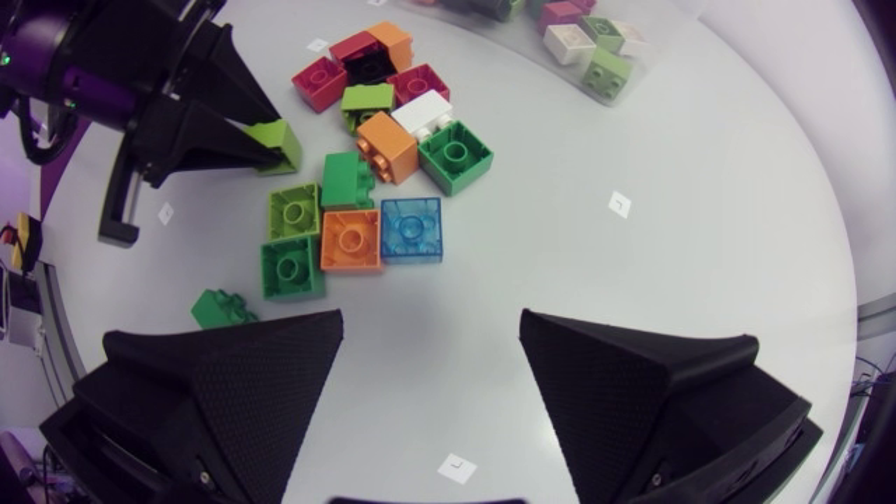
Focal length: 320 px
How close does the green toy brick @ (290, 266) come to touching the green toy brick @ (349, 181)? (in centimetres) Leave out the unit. 1.6
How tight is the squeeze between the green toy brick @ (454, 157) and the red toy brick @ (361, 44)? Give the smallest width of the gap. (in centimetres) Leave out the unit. 8.4
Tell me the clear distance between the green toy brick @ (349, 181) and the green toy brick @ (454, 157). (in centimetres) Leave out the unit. 2.8
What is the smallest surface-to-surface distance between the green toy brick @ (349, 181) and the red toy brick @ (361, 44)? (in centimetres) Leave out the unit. 7.9
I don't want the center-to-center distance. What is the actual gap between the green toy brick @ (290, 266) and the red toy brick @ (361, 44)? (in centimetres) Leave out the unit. 12.5
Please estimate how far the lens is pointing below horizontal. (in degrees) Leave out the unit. 76
